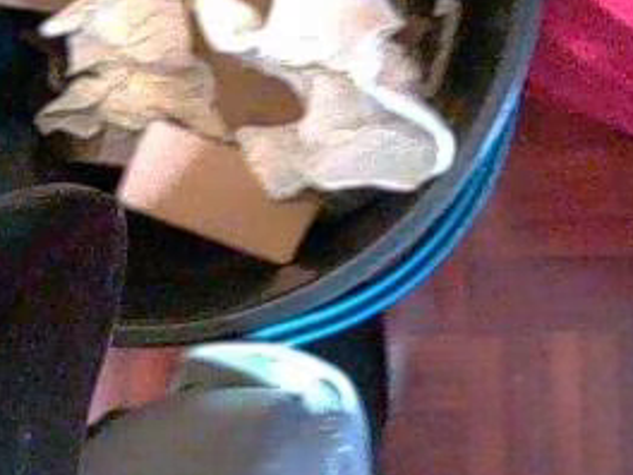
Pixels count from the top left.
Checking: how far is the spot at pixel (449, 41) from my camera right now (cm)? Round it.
roughly 41 centimeters
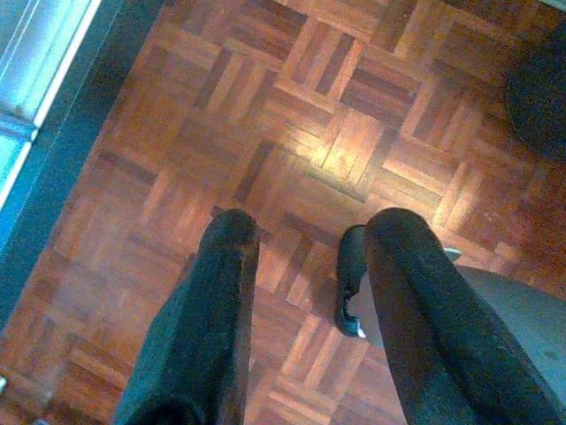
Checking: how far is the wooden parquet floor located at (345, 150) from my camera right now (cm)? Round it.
roughly 63 centimeters
